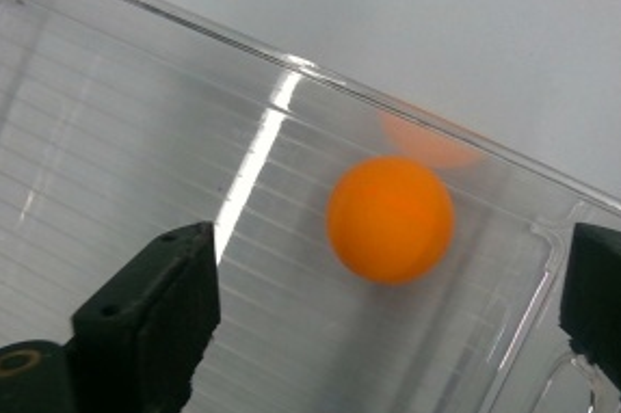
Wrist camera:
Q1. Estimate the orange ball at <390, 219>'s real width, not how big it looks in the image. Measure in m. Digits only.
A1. 0.037

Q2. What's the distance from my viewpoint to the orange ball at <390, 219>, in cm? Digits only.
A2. 13.2

